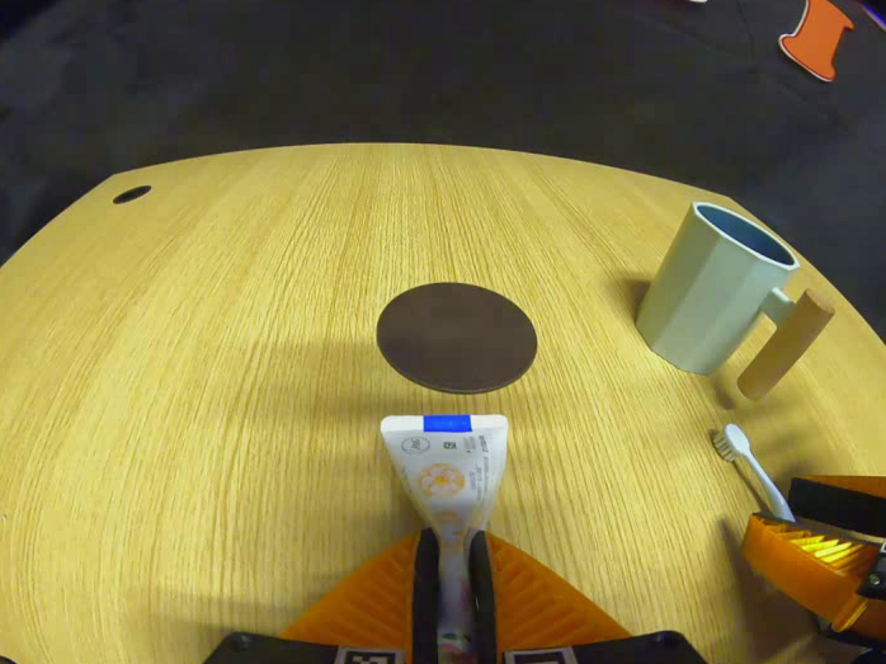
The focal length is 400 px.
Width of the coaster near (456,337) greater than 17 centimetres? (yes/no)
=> no
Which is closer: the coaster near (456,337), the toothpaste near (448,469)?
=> the toothpaste
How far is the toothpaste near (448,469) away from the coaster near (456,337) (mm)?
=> approximately 109 millimetres
